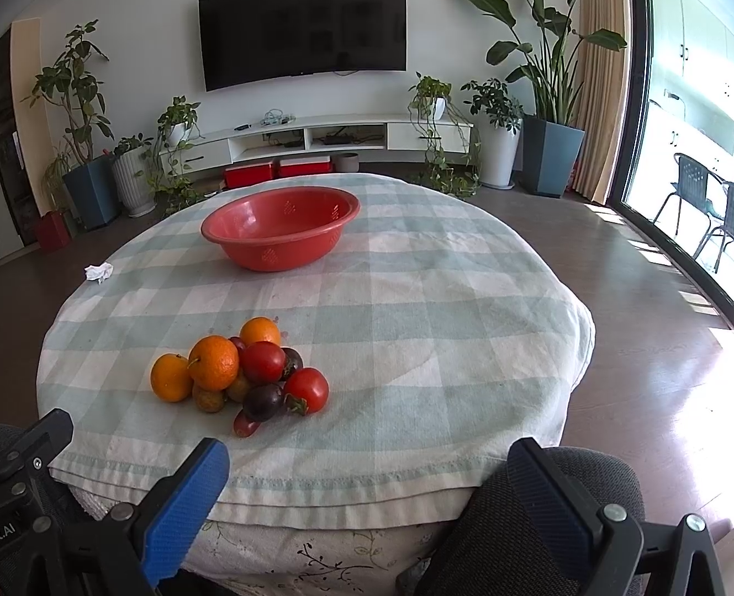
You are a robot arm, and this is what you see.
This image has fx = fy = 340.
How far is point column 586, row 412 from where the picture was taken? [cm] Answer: 75.3
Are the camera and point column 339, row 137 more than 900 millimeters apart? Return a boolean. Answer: True
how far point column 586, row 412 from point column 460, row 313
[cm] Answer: 73.2
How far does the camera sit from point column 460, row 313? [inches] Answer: 12.7
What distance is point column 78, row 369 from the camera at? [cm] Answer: 26.3
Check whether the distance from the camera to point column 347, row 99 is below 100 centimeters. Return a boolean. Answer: False
